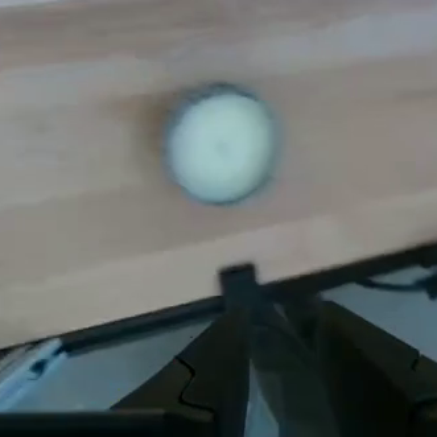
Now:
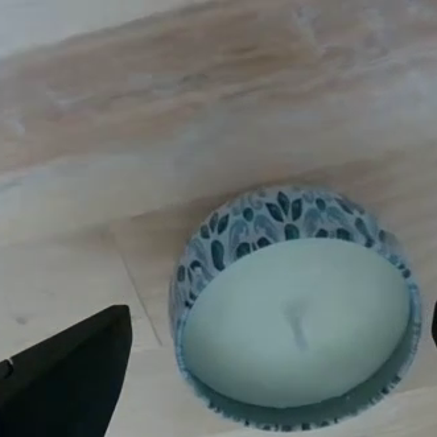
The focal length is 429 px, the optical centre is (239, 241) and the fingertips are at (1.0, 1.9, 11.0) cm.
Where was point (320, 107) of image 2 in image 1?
[235, 47]
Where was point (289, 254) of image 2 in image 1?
[226, 117]
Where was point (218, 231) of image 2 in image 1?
[194, 104]
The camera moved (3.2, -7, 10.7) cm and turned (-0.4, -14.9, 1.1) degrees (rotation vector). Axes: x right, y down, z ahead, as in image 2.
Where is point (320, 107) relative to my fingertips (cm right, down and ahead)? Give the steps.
Same point in image 1: (235, 47)
Lens distortion: small
Corrected for the turn = (235, 47) rotated by (0.4, 14.9, -1.1) degrees = (345, 36)
Shift in y = 36 - 107 = -71 px
Pixels from centre = 36 - 241 = -205 px
Depth = (focal length × move down - pixels from centre × move ahead) / shift = (429 × (-7) - (-205) × 10.7) / (-71) = (-3003 - (-2193.5)) / (-71) = -809.5 / (-71) = 11.4 cm
Right of the camera = (x - centre x) × depth / focal length = (320 - 239) × 11.4 / 429 = 2.2 cm
Down from the camera = (y - centre y) × depth / focal length = (107 - 241) × 11.4 / 429 = -3.6 cm
Offset = (right, down, depth) - fingertips = (2.2, -3.6, 11.4) - (1.0, 1.9, 11.0) = (1.2, -5.5, 0.4) cm
Between the fingers? no
